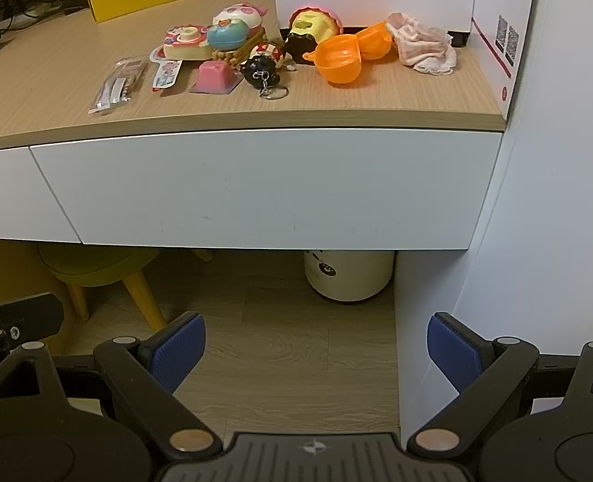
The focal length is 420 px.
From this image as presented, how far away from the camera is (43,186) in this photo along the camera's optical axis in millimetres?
414

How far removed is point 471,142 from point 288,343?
81.3 centimetres

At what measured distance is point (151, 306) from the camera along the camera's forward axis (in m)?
0.99

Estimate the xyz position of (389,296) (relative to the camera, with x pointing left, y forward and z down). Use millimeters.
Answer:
(-252, 1107, 151)

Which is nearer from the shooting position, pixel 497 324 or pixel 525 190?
pixel 525 190

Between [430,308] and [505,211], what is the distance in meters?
0.34

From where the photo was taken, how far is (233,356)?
1032 mm

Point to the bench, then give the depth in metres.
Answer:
(31, 82), 0.449 metres

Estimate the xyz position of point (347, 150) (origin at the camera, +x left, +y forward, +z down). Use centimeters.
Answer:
(-4.4, 34.9, -7.7)

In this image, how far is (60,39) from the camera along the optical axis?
559 millimetres

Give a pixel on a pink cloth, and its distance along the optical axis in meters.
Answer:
[422, 46], 0.338 meters

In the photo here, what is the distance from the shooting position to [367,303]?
109.8 cm

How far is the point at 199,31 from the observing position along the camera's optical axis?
0.38 meters

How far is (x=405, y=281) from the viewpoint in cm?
89.5

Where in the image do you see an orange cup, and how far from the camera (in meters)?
(341, 62), 0.341 meters

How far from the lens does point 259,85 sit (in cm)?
34.5

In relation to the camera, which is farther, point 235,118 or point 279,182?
point 279,182

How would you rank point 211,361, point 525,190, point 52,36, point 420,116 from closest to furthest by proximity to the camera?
point 525,190, point 420,116, point 52,36, point 211,361

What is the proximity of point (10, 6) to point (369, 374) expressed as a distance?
1.26 metres

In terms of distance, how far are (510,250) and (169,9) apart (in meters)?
0.60
